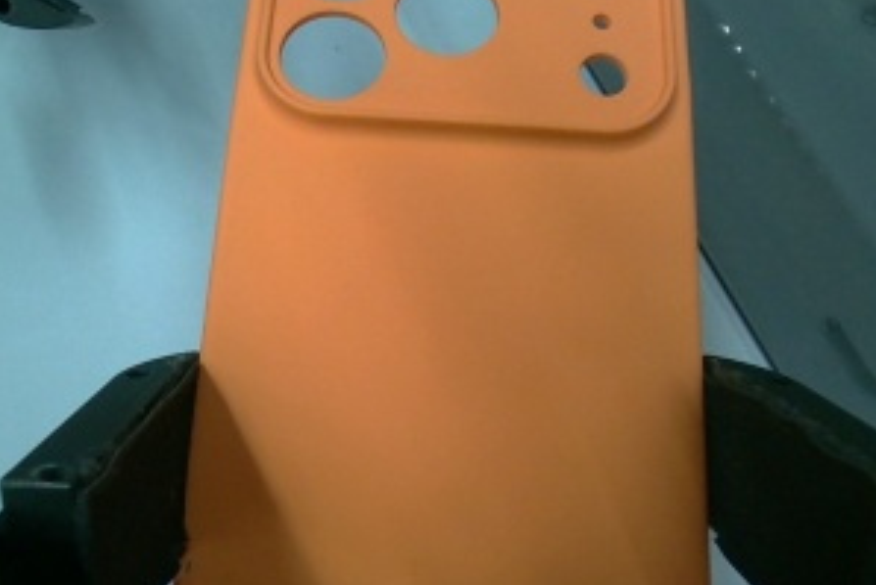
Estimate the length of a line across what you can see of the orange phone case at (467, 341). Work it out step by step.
Real size ≈ 6.5 cm
Endpoints: (204, 341), (698, 341)
Apparent size = 698 − 204 = 494 px
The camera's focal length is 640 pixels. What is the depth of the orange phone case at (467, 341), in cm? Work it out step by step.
Depth = focal length × real size ÷ apparent size = 640 × 6.5 ÷ 494 = 8.4 cm
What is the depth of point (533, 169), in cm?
8.4
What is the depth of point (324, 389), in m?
0.083
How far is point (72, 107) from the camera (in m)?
0.180
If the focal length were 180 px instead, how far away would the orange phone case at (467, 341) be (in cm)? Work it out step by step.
Depth = focal length × real size ÷ apparent size = 180 × 6.5 ÷ 494 = 2.4 cm
